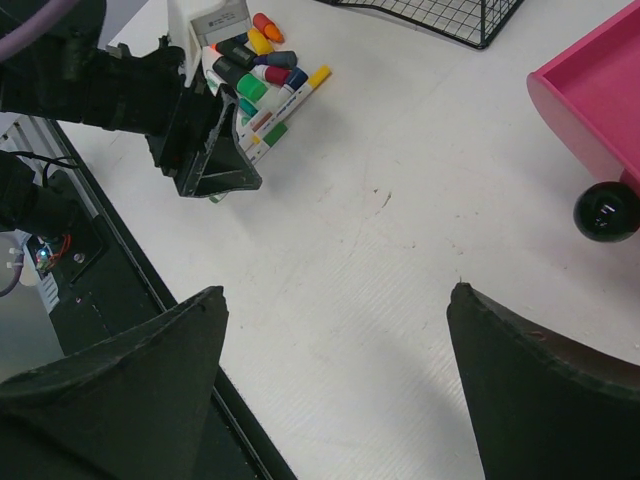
After mirroring the image horizontally, which of the two has the smaller x coordinate, the black knob at <609, 212> or the yellow cap at <323, 70>?
1: the yellow cap 2: the black knob
2: the black knob
Suppose a toss meant for the yellow cap at <323, 70> hit the black knob at <609, 212> instead. Did it go wide to the right or left of the target, as seen by the camera?
1: left 2: right
2: right
If a depth image from this camera shows near things brighter, would the yellow cap at <323, 70> appear brighter than the black knob at <609, 212>?
1: no 2: yes
1: no
If the camera fired its flash, would the yellow cap at <323, 70> catch less of that light than the black knob at <609, 212>?
1: no 2: yes
2: yes
